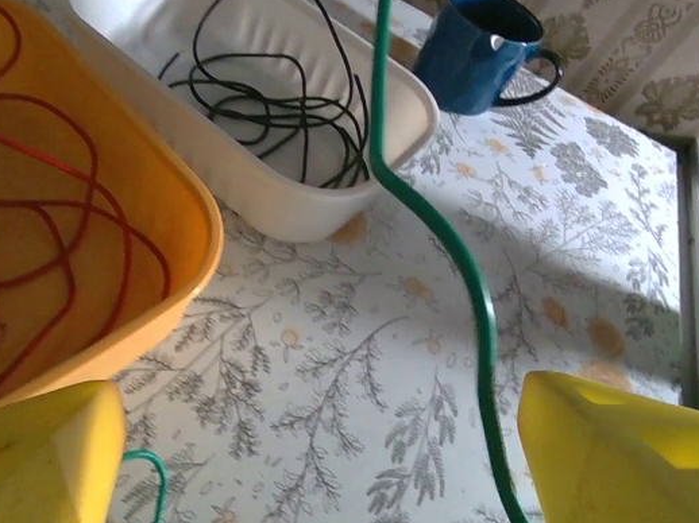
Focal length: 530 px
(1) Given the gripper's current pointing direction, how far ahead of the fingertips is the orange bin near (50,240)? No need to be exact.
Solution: 0.18 m more.
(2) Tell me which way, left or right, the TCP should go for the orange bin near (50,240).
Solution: Left, as far as I can tell.
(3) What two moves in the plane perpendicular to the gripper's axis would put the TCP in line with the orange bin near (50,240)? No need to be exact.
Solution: Move 0.14 m left and 0.06 m down.
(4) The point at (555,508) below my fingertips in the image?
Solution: Yes.
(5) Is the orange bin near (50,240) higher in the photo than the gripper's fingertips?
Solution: Yes.
